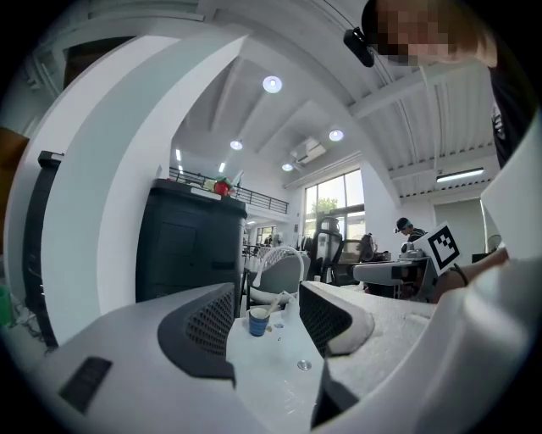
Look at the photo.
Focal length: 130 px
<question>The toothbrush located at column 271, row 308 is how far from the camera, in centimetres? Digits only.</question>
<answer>40.6</answer>
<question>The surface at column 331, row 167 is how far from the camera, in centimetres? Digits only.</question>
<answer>509.9</answer>
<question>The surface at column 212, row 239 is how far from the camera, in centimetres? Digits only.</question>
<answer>55.4</answer>
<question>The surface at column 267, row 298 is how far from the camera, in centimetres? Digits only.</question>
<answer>82.6</answer>
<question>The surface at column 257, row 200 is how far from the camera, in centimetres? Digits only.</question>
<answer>668.4</answer>
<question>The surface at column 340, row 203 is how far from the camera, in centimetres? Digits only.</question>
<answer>520.0</answer>
